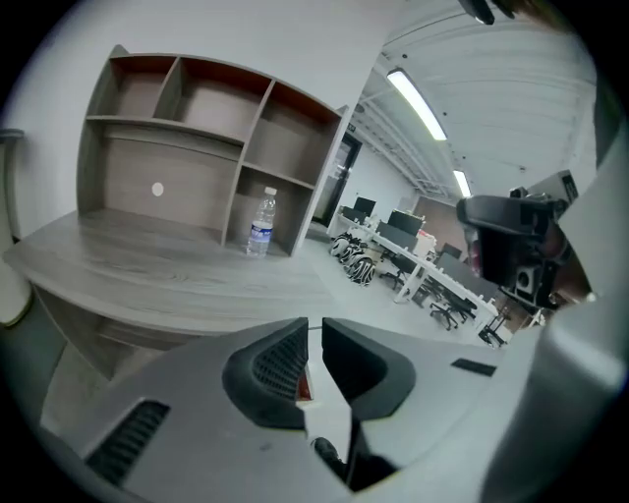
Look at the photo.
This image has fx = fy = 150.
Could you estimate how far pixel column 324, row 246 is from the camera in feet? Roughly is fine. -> 10
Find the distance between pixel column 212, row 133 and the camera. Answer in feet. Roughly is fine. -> 1
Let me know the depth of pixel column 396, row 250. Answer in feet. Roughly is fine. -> 7
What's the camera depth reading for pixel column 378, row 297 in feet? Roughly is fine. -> 7
